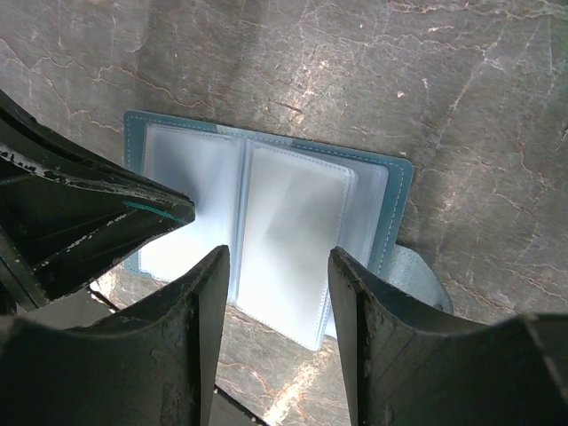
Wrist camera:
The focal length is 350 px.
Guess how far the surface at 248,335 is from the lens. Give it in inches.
around 8.7 inches
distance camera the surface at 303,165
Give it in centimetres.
around 16.3 centimetres
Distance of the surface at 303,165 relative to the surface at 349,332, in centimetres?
around 8.3 centimetres
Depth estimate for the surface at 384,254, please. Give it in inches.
around 6.7 inches
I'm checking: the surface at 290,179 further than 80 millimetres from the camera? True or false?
true
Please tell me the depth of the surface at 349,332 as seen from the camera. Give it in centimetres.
around 10.4 centimetres
